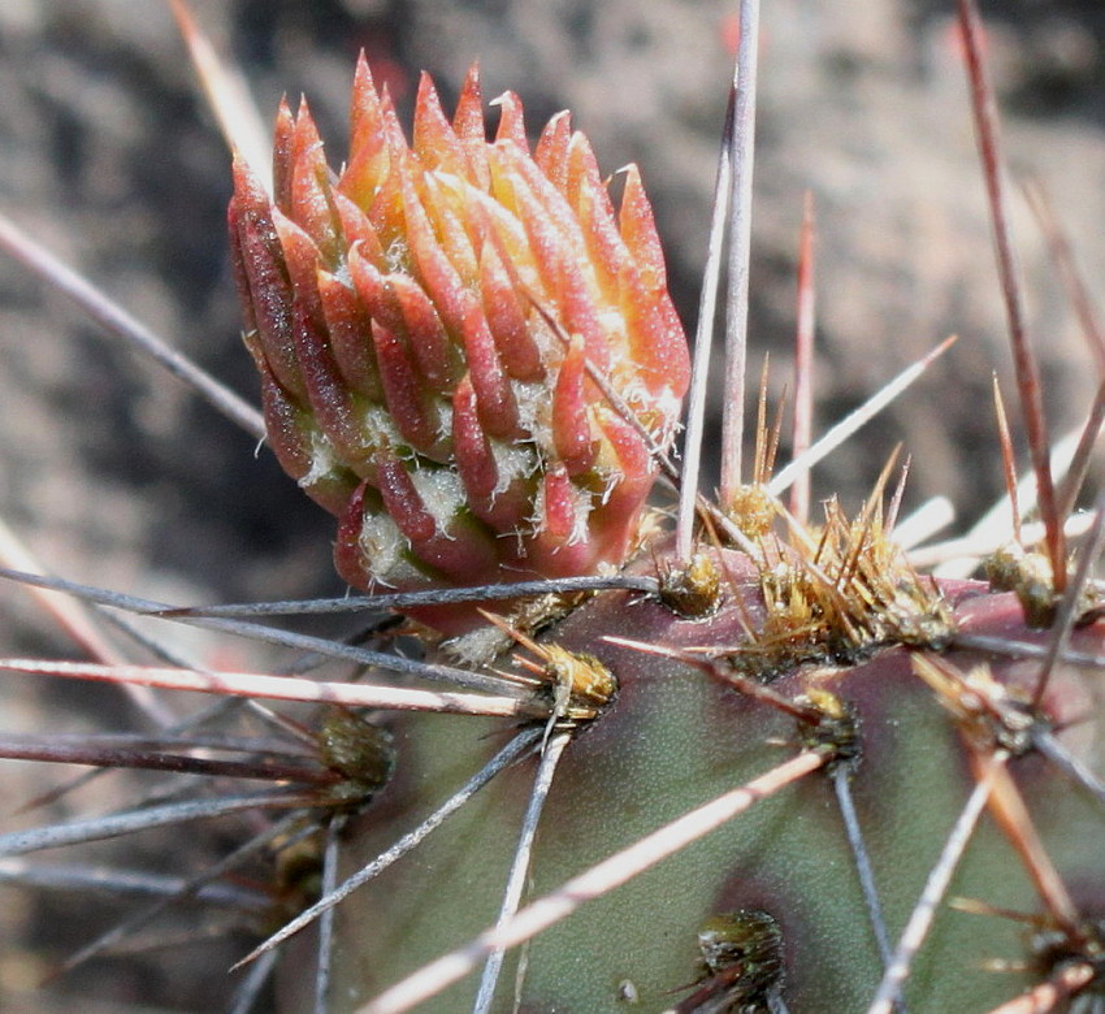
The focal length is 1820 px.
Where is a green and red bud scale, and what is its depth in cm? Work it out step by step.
Pixel: (459, 339)
Opposite edges: (358, 66), (564, 573)
Size in pixels = √((564 - 358)² + (573 - 66)²) = 547 px
Real size ≈ 2.9 cm
Depth = focal length × real size / size in pixels = 1820 × 2.9 / 547 = 9.6 cm
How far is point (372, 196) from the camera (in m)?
0.096
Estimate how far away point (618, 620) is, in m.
0.102
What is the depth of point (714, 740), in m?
0.096
